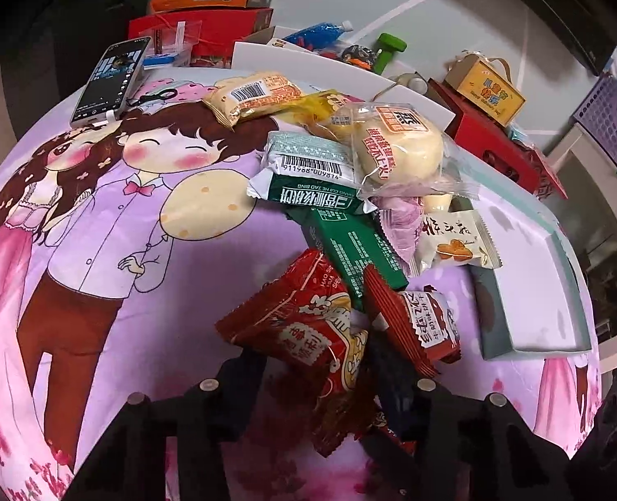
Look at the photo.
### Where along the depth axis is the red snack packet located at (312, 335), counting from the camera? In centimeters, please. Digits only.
9.1

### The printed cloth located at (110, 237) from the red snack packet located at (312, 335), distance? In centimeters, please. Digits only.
14.3

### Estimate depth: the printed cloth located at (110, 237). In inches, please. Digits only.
5.1

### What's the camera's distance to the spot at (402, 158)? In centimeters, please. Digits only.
12.3

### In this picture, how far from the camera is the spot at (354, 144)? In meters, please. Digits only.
0.136

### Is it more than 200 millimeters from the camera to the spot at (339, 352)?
no

